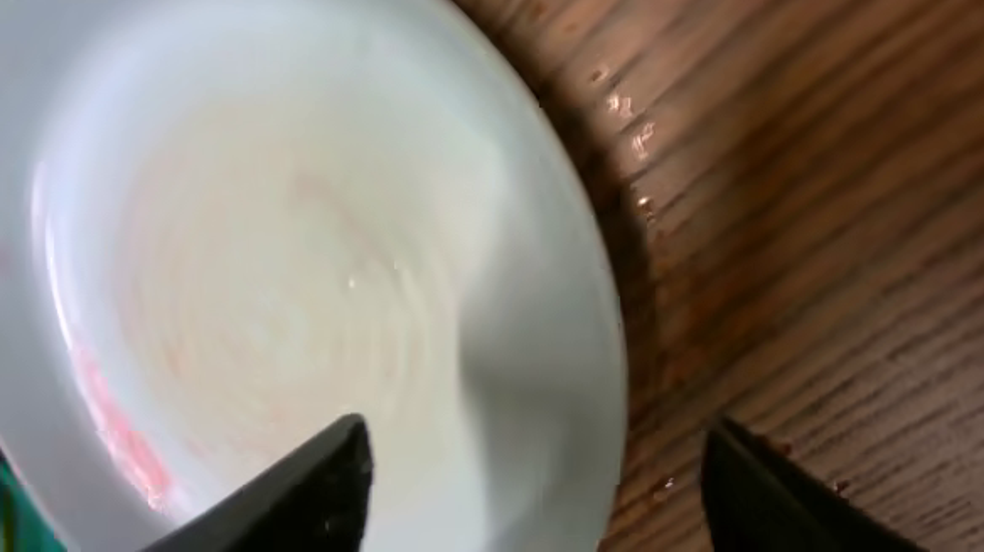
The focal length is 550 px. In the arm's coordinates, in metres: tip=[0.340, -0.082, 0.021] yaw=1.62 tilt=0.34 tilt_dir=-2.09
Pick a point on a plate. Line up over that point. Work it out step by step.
Plate: pixel (300, 243)
Spot straight below the gripper: (563, 387)
Offset right in the picture ~ -0.064 m
Offset up in the picture ~ 0.025 m
Picture right, in the arm's axes = (cos(yaw), sin(yaw)) = (cos(1.62), sin(1.62)) = (-0.049, 0.999)
Picture up, in the arm's axes = (-sin(yaw), cos(yaw)) = (-0.999, -0.049)
Move = offset right * picture right + offset up * picture up = -0.064 * (-0.049, 0.999) + 0.025 * (-0.999, -0.049) = (-0.022, -0.065) m
Target = tip + move = (0.340, -0.082) + (-0.022, -0.065) = (0.318, -0.147) m
Length of the move = sqrt((-0.022)**2 + (-0.065)**2) = 0.069 m
Already lined up (within 0.02 m)? 0.069 >= 0.02, so no
